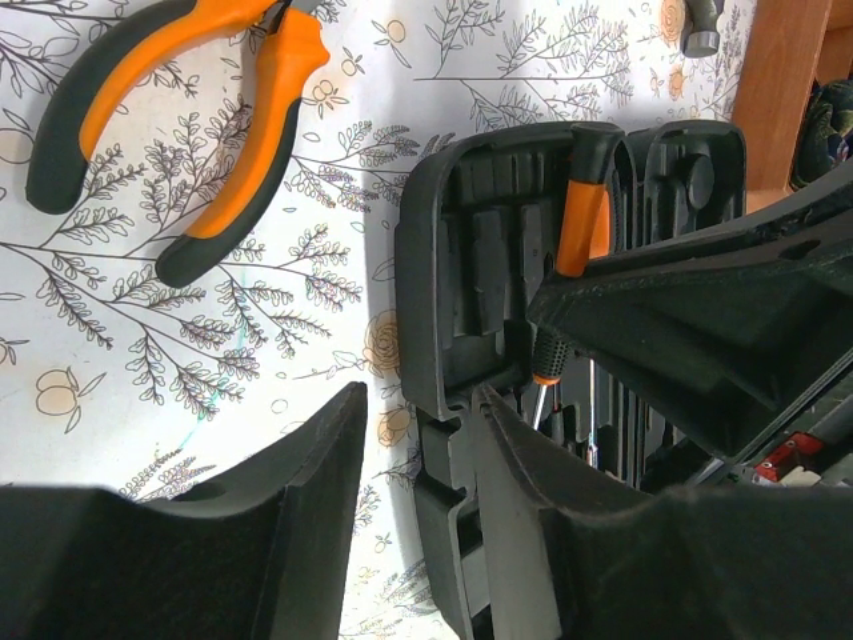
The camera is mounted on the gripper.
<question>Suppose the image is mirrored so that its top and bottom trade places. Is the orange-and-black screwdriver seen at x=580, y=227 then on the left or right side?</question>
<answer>right</answer>
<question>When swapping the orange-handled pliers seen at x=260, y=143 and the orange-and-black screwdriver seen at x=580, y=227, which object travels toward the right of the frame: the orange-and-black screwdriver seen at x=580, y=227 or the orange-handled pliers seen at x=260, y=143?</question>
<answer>the orange-handled pliers</answer>
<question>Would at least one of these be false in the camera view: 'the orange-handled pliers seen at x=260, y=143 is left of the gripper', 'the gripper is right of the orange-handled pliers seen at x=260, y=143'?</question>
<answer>no</answer>
